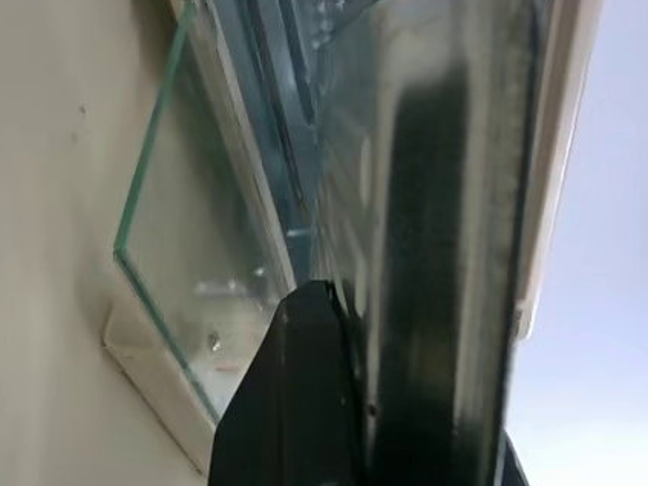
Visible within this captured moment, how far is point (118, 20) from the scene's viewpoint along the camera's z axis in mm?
207

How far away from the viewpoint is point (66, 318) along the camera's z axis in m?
0.162

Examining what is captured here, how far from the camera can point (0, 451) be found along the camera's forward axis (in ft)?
0.436

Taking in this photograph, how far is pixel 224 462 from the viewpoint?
0.204 feet

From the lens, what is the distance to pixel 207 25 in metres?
0.258

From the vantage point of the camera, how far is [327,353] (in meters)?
0.069

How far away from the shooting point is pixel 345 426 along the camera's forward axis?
0.205 feet

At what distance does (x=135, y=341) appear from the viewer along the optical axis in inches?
7.40
